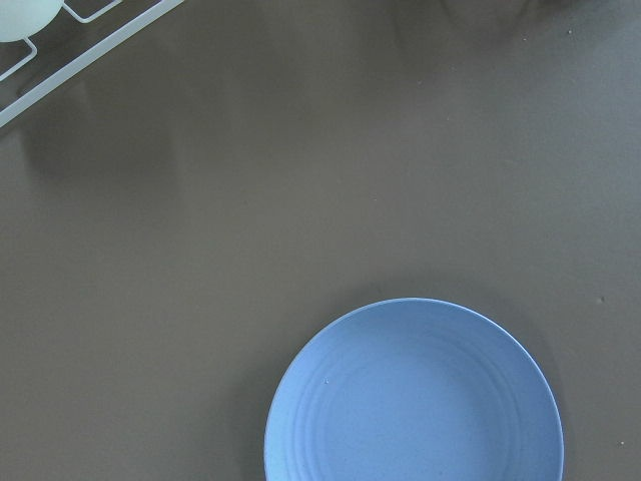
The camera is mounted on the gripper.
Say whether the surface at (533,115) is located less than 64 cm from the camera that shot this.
Yes.
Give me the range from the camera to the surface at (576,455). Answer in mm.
About 378 mm.
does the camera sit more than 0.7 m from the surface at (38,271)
No.
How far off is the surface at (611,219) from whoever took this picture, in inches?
About 15.4 in.
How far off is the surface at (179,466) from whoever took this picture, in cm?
About 37.0 cm.
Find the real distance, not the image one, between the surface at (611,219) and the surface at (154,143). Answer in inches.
About 15.3 in.
